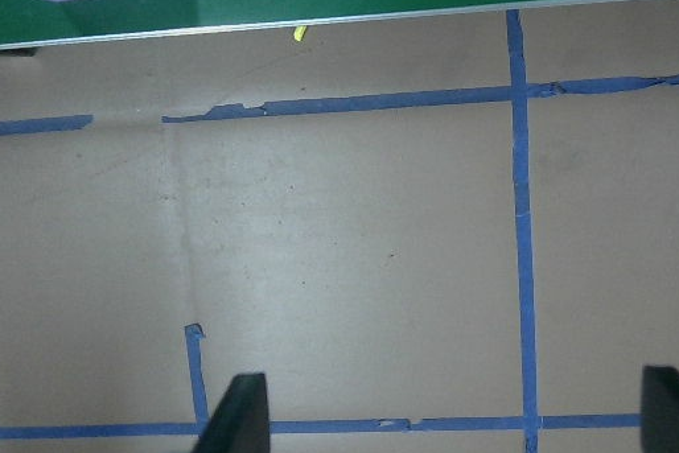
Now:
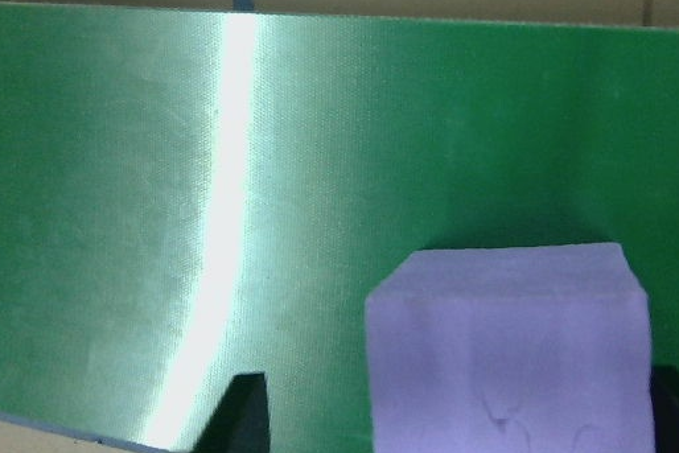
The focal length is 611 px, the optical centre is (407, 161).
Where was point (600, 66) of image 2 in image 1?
out of view
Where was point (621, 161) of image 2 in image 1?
out of view
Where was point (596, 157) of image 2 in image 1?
out of view
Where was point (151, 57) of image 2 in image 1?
out of view
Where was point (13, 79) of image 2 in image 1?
out of view
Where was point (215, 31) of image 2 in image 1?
out of view
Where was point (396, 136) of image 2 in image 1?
out of view
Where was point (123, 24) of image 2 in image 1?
out of view
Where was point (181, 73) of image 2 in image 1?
out of view
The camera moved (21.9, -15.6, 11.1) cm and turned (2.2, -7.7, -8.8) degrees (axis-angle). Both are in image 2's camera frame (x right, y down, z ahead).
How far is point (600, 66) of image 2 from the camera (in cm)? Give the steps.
In image 1: out of view, so can't triangulate
Depth by eye: about 16.8 cm
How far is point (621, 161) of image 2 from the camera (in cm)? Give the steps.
In image 1: out of view, so can't triangulate
Depth by eye: about 16.9 cm
